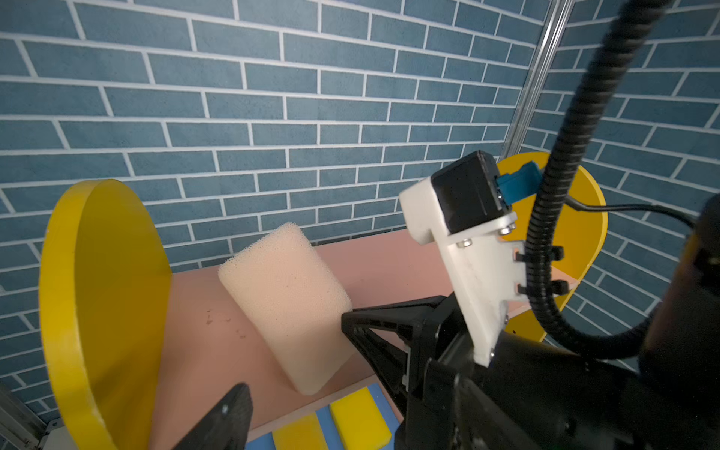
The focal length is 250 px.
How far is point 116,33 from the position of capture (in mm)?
326

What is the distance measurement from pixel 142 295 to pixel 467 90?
2.352ft

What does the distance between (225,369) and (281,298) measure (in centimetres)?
9.2

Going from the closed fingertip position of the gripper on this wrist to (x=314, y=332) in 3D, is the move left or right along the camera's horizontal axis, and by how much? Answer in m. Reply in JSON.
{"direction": "left", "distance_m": 0.025}

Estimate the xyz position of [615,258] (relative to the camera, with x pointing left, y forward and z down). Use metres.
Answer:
(-0.598, 0.569, 0.026)

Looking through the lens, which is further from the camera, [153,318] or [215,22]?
[215,22]

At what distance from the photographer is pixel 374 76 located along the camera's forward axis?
495mm

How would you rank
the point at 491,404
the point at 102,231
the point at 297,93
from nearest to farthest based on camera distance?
the point at 491,404, the point at 102,231, the point at 297,93

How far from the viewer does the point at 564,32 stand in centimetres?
61.0

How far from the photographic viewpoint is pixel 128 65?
34.4cm

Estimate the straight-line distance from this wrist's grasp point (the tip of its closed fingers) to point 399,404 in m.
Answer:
0.055

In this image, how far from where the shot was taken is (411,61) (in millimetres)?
513

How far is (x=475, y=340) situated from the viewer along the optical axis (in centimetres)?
11.8

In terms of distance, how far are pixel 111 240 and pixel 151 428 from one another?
0.396 ft

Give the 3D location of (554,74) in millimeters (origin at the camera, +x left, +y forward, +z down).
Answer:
(-517, 639, -406)

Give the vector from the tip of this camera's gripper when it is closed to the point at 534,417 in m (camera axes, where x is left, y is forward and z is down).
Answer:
(-0.073, 0.004, 0.011)

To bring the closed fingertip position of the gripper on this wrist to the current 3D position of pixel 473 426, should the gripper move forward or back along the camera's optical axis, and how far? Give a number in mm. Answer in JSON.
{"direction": "back", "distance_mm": 17}

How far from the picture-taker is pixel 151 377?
18.5cm

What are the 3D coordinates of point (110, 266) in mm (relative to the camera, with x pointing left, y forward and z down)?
(153, 161, 12)

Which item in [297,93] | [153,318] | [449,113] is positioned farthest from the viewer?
[449,113]

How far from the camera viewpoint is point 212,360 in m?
0.212

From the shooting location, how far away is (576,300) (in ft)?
2.133

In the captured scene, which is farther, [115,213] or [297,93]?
[297,93]

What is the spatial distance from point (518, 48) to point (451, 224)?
76.2 centimetres

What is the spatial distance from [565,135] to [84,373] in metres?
0.212

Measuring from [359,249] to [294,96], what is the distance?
28.9cm

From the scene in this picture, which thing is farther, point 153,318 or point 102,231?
point 153,318
